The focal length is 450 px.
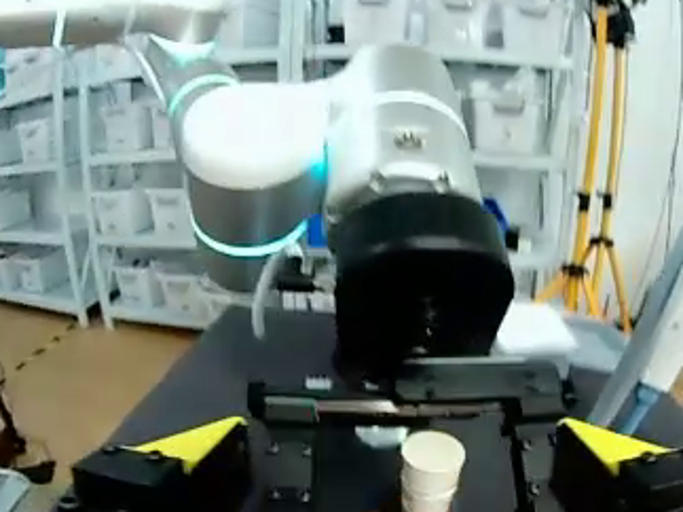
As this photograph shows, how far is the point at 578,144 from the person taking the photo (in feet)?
5.180

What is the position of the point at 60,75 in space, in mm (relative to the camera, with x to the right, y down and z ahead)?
(-1555, -964, 1923)

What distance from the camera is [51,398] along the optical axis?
1659mm

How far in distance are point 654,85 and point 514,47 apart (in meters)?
1.060

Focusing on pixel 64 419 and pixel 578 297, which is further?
pixel 578 297

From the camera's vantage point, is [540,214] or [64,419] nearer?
[64,419]

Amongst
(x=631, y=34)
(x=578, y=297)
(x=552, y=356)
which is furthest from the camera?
(x=578, y=297)

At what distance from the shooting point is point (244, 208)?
0.987 feet

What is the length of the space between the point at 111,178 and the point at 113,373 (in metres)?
1.253

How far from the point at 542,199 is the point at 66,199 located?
100.75 inches

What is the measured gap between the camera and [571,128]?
1565 mm

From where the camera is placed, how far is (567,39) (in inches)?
61.06

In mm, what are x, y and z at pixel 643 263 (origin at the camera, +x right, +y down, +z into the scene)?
(1742, 33, 2163)

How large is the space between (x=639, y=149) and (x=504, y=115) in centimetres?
107.9

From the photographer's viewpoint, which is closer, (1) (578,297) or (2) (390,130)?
(2) (390,130)

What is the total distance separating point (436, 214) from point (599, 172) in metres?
2.329

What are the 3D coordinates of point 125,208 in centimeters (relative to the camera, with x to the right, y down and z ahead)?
(-109.8, -24.2, 206.8)

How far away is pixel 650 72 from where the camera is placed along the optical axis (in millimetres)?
1864

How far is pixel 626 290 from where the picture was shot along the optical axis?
2.229 m

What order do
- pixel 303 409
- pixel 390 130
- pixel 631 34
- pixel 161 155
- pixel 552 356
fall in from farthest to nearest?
1. pixel 161 155
2. pixel 631 34
3. pixel 552 356
4. pixel 390 130
5. pixel 303 409

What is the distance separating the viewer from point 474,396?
172mm

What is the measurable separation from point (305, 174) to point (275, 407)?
17.0 centimetres

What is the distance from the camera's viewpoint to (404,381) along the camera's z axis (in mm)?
179
